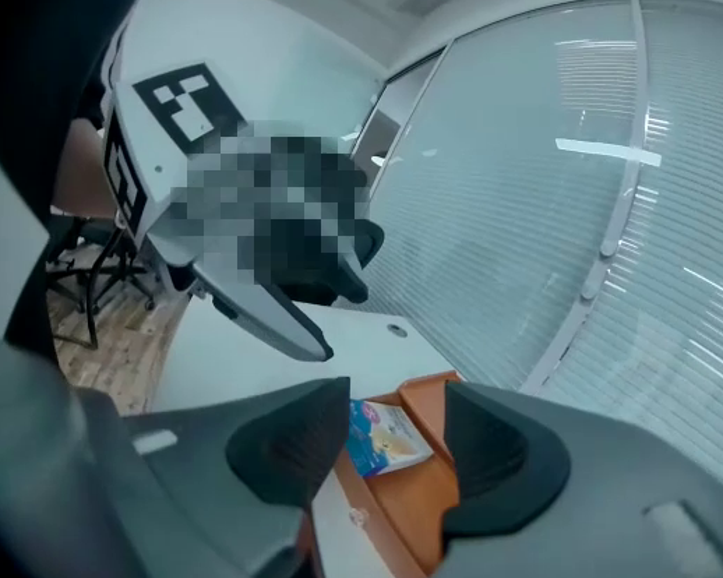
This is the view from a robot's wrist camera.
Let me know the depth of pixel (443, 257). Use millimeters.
665 millimeters.

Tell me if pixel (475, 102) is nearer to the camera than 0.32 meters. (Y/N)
N.

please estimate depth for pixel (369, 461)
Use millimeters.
177 millimeters.

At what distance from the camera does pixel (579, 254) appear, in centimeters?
Roughly 31.6 centimeters.

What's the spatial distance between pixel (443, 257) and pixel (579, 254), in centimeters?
I get 40.9 centimeters.

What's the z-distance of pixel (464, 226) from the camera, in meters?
Roughly 0.611 meters from the viewpoint.

